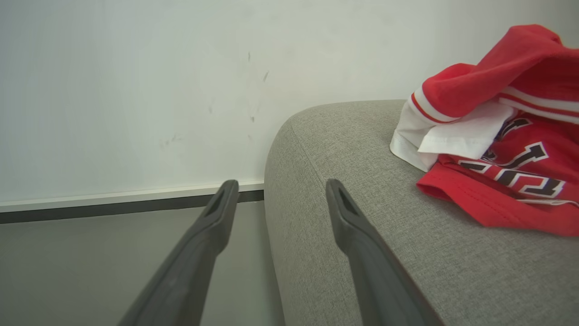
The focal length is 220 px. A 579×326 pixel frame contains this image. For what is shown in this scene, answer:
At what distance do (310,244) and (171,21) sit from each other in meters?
0.429

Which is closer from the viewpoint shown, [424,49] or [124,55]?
[124,55]

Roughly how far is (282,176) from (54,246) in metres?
0.586

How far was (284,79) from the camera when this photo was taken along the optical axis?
1.483 feet

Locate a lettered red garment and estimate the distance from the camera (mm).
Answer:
[507,150], 160 mm

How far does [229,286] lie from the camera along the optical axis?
444 mm

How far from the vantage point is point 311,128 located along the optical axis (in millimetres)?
293

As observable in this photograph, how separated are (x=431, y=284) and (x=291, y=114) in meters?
0.437

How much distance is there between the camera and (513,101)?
14.7 centimetres

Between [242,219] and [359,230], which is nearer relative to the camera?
[359,230]

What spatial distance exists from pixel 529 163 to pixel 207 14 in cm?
47.0

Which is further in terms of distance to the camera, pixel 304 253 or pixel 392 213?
pixel 304 253

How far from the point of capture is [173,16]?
0.356 m

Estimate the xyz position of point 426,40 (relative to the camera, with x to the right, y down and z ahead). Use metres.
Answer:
(0.297, -0.304, 0.455)

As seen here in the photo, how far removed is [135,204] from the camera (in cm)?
55.8

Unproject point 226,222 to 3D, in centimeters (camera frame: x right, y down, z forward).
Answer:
(-2.6, 1.7, 9.0)

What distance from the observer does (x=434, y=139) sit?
0.174 metres

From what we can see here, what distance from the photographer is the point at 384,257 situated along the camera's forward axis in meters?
0.065
